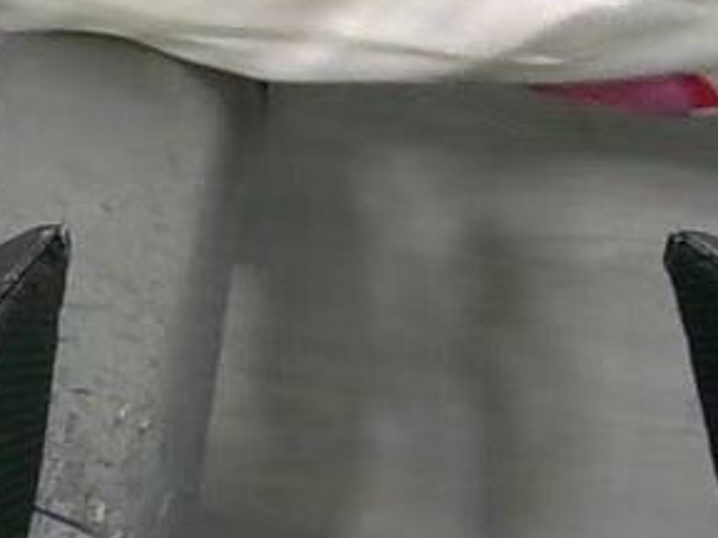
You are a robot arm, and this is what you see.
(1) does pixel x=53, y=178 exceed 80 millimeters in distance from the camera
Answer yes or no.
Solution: Yes
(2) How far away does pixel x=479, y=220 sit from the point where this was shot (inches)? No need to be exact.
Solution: 26 inches
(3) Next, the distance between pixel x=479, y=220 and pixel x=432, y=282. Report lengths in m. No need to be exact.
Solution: 0.05 meters
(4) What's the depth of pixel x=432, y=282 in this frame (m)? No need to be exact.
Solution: 0.67 meters
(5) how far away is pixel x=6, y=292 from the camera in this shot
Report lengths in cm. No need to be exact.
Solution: 9 centimeters
